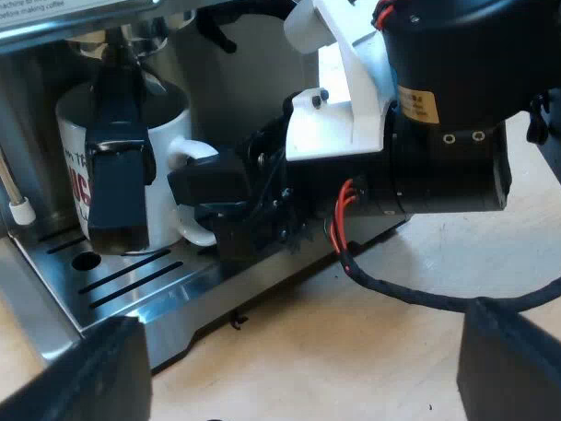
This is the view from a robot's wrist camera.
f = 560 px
Q: What depth does the camera see pixel (89, 403) at?
A: 87 mm from the camera.
Q: What depth does the camera see pixel (433, 234) at?
A: 500 mm from the camera.
Q: What depth does the camera see pixel (225, 200) at?
A: 314 mm from the camera.
Q: What depth does the camera see pixel (88, 278) at?
A: 362 mm from the camera.
Q: What depth does the camera see pixel (490, 115) at?
A: 233 mm from the camera.
Q: What depth does the camera see pixel (483, 64) at?
A: 219 mm from the camera.
Q: Looking at this photo, what's the depth of pixel (509, 381)?
A: Estimated at 96 mm.
Q: how far between pixel (509, 381) and pixel (433, 234)
A: That's roughly 415 mm.
